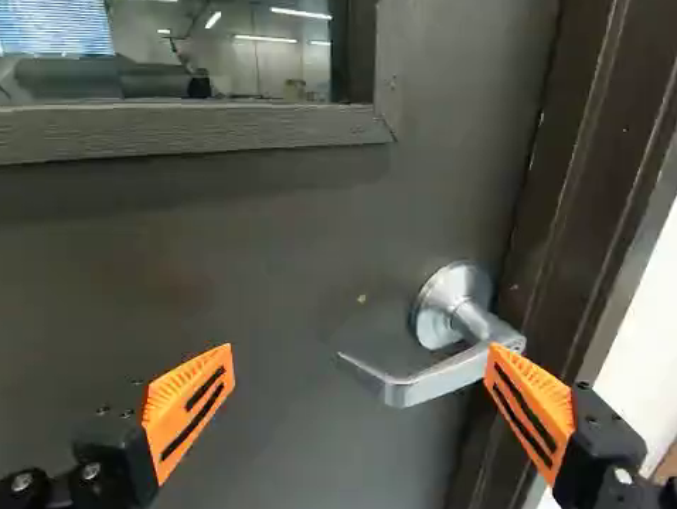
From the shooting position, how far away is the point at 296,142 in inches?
7.27

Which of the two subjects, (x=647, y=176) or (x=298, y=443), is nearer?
(x=647, y=176)

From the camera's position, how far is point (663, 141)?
20.5 cm

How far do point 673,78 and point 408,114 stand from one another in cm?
16.1

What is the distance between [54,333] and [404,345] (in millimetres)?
240

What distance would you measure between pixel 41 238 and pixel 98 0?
0.352 ft

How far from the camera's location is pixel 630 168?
0.222 m

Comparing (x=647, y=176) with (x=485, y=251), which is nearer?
(x=647, y=176)

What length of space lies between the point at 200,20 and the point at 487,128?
0.643 ft

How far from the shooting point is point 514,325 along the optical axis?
31.5 centimetres

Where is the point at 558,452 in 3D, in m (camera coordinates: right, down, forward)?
(0.078, 0.070, 0.112)

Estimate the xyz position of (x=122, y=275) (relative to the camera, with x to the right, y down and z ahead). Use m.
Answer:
(-0.111, 0.011, 0.178)

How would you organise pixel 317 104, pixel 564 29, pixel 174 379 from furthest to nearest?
pixel 564 29 > pixel 317 104 > pixel 174 379

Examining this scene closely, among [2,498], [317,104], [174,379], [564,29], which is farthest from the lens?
[564,29]

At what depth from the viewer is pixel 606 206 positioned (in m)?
0.238

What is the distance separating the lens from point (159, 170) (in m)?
0.170

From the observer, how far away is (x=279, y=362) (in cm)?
24.1

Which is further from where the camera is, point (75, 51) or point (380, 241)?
point (380, 241)

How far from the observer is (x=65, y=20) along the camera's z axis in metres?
0.150

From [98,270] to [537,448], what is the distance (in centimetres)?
21.6

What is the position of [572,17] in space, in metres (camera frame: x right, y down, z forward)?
(0.164, -0.166, 0.235)

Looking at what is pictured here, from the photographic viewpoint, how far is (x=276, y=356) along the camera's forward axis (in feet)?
0.781

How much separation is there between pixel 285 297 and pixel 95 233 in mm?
107
